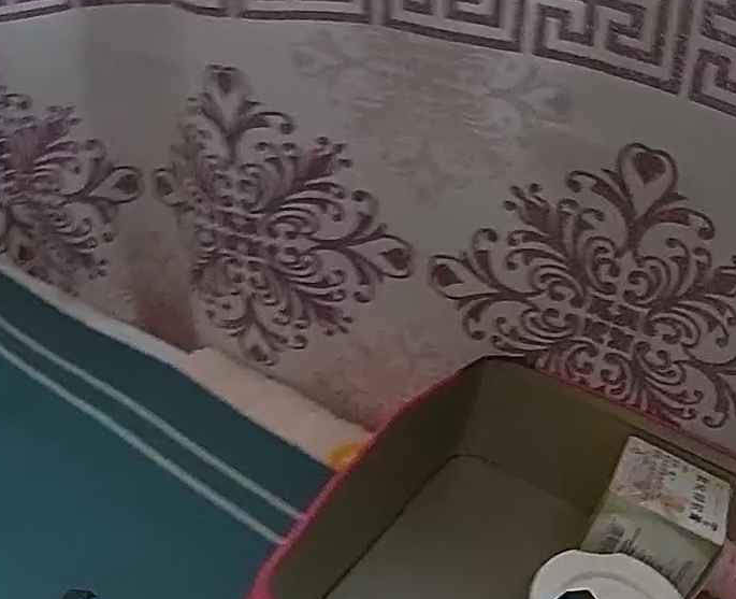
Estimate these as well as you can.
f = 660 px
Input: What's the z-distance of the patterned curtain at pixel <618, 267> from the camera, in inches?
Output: 9.2 inches
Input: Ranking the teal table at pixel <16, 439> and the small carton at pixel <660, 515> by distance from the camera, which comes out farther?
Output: the teal table
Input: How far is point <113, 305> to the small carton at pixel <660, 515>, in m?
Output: 0.285 meters
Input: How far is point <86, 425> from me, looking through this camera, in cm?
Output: 27.1 centimeters
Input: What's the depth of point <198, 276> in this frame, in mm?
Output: 316 millimeters
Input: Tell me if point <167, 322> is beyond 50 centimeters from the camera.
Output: no
